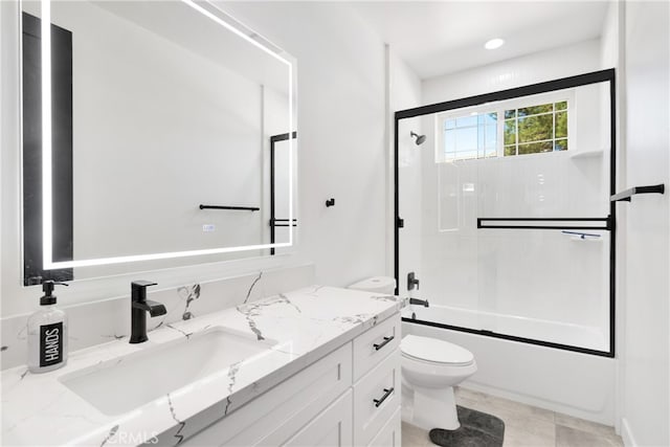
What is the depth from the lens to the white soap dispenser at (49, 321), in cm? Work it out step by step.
Opposite edges: (46, 280), (46, 371)
Actual size parallel to the image plane: about 20.5 cm
Apparent size = 371 - 280 = 91 px
Focal length: about 330 px
Depth = focal length * actual size / apparent size = 330 * 20.5 / 91 = 74.3 cm
